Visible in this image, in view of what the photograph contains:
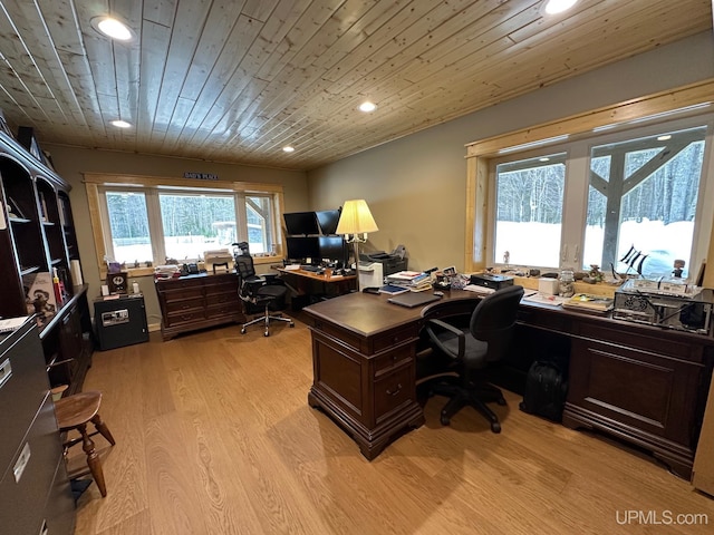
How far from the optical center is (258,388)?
102 inches

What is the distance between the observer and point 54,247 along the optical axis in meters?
3.01

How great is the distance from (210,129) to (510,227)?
3.25 metres

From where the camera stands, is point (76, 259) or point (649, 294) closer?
point (649, 294)

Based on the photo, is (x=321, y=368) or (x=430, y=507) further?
(x=321, y=368)

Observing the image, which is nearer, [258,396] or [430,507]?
[430,507]

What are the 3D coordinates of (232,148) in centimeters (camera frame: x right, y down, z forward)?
(-164, -157, 386)

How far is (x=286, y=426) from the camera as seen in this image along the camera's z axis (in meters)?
2.09

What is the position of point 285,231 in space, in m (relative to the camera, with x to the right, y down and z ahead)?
(-1.31, -0.66, 5.32)

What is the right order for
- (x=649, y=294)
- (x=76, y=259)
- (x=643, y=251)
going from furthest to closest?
1. (x=76, y=259)
2. (x=643, y=251)
3. (x=649, y=294)

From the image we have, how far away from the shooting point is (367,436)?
179cm

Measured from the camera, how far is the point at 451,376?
269 centimetres

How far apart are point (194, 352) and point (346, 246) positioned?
2257 mm

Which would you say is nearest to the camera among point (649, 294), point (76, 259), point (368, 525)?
point (368, 525)

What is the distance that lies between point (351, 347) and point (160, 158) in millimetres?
4054

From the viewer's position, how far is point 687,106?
1.75m

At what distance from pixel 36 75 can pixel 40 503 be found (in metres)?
2.46

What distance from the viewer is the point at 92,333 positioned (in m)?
3.57

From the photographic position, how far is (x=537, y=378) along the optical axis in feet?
6.86

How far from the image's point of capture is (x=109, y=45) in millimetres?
1631

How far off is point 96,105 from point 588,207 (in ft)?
13.5

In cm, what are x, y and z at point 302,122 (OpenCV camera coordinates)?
(-54, -146, 294)

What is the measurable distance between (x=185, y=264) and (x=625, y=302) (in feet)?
15.4
